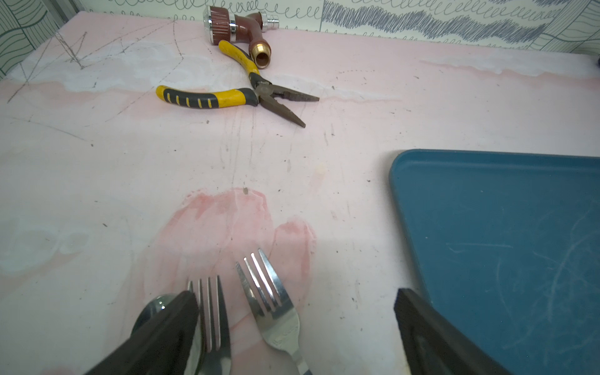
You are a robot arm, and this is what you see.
the hose nozzle at (240,27) offset above or below gripper aim (wrist camera) (inches) = up: 5
approach-axis distance from the jaw tips to the slanted fork at (269,301) (inches) = 1
the hose nozzle at (240,27) forward separation from the fingertips along the gripper's axis (inches) = 10
lateral correction for the slanted fork at (269,301) = left
the straight fork at (209,312) depth value (inches) = 5
L/R of the hose nozzle at (240,27) w.r.t. gripper = left
left or right from the jaws to the straight fork at (209,312) = left
